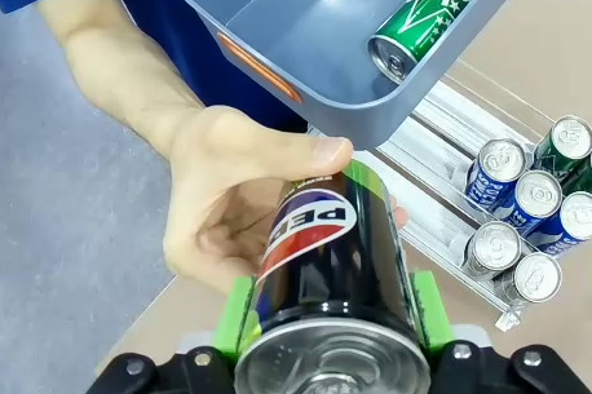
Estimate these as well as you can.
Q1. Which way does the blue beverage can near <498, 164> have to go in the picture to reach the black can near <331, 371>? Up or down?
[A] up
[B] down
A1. B

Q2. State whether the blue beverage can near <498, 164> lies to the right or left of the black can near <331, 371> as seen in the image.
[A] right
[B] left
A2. A

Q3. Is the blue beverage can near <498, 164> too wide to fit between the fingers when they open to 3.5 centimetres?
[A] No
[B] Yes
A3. B

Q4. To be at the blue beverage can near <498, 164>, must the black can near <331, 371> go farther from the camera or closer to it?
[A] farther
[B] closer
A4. A

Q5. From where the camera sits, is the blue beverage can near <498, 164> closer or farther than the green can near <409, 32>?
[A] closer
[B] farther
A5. B

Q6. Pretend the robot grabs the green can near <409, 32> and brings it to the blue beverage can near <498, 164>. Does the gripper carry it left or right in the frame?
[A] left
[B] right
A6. B

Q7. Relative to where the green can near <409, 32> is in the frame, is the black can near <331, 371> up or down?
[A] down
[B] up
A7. A

